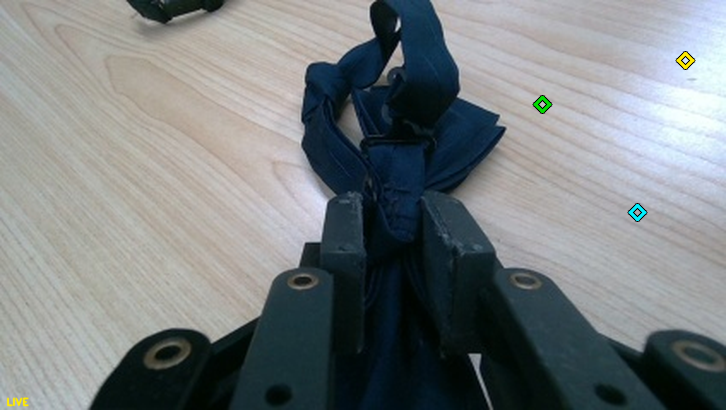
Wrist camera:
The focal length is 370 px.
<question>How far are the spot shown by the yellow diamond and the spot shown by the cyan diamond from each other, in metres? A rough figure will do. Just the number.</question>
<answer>0.08</answer>
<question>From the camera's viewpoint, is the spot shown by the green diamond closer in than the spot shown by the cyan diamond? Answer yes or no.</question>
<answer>No</answer>
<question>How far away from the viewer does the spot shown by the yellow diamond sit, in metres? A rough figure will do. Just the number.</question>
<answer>0.14</answer>
